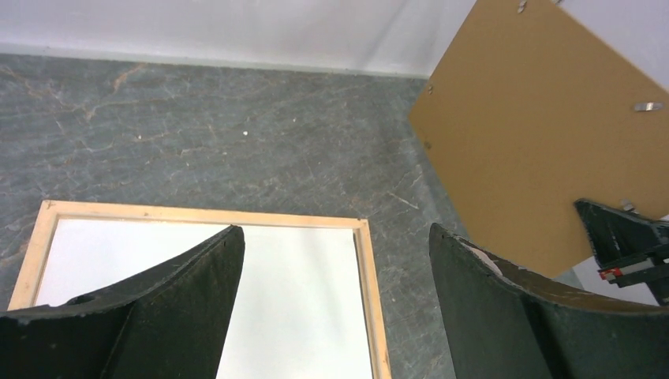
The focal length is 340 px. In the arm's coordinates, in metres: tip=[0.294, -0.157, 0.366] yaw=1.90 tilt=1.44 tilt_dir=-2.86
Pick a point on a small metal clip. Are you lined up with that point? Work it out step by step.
Small metal clip: at (642, 106)
Going straight down, the gripper lands at: (237, 342)
Offset right in the picture ≈ 0.328 m
Offset up in the picture ≈ 0.186 m
Picture right, in the arm's axes = (cos(yaw), sin(yaw)) = (cos(1.90), sin(1.90)) = (-0.323, 0.946)
Picture up, in the arm's axes = (-sin(yaw), cos(yaw)) = (-0.946, -0.323)
Move = offset right * picture right + offset up * picture up = 0.328 * (-0.323, 0.946) + 0.186 * (-0.946, -0.323) = (-0.282, 0.250) m
Goal = tip + move = (0.294, -0.157) + (-0.282, 0.250) = (0.012, 0.093) m
Length of the move = sqrt((-0.282)^2 + 0.250^2) = 0.377 m
Lined up (within 0.02 m)? 0.377 >= 0.02, so no
